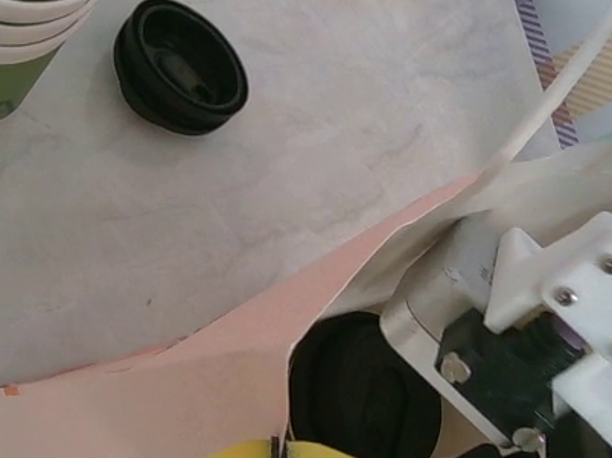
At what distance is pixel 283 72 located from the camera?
48.0cm

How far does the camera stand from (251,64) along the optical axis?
0.462m

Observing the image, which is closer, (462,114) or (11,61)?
(11,61)

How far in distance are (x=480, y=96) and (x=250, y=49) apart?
286 mm

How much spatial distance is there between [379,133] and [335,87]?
2.19 inches

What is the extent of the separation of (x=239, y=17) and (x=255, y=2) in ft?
0.083

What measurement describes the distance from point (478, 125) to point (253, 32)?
10.59 inches

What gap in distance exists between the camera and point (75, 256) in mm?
337

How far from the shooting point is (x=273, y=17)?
1.611 feet

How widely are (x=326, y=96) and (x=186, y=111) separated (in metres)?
0.168

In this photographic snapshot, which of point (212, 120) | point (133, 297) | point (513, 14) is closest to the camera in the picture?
point (133, 297)

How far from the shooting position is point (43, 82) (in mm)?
356

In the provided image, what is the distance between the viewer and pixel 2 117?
0.323 metres

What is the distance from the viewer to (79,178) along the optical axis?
352mm

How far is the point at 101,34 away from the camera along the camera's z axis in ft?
1.279

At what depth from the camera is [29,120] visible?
34.4 centimetres

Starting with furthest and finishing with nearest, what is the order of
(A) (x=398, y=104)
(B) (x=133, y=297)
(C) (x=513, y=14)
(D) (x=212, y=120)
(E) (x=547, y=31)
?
(E) (x=547, y=31), (C) (x=513, y=14), (A) (x=398, y=104), (D) (x=212, y=120), (B) (x=133, y=297)

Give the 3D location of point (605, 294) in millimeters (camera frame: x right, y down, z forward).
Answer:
(65, 14, 132)

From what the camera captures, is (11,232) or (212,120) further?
(212,120)

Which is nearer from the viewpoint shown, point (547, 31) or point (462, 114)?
point (462, 114)

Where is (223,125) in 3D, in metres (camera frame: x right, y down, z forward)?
(-0.060, -0.074, 0.428)

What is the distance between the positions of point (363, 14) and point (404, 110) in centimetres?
9.7

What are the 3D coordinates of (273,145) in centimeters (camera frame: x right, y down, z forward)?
(-2.5, -6.3, 45.1)
